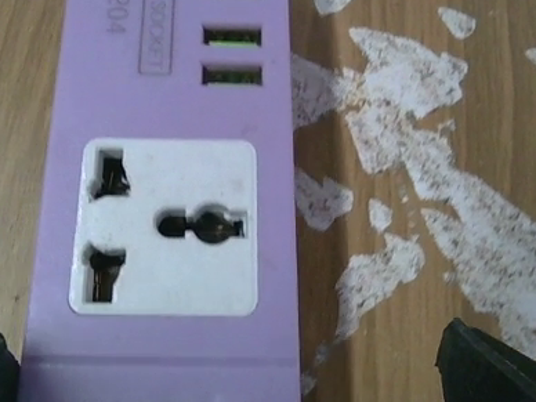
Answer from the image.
I want a half-size crop that includes the purple power strip. Which half do I discard, right or left? -> right
If rows were numbered upward starting from the bottom edge, which of the adapter or the purple power strip would be in a higher-numbered row? -> the purple power strip
